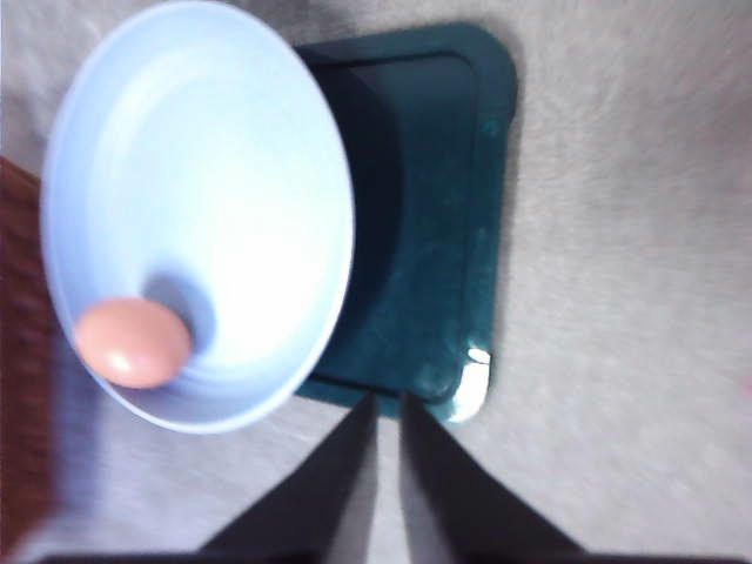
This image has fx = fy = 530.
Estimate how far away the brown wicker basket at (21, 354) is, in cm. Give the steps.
Actual size ≈ 22.7 cm
Edges: (28, 173), (28, 534)
Size in pixels = 534 - 173 = 361 px
Depth = focal length * actual size / size in pixels = 530 * 22.7 / 361 = 33.3 cm
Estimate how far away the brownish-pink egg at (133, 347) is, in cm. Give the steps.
Actual size ≈ 4.4 cm
Edges: (133, 297), (133, 388)
Size in pixels = 388 - 297 = 91 px
Depth = focal length * actual size / size in pixels = 530 * 4.4 / 91 = 25.6 cm
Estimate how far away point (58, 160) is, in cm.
28.9
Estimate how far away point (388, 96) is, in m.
0.224
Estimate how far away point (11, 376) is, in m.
0.316
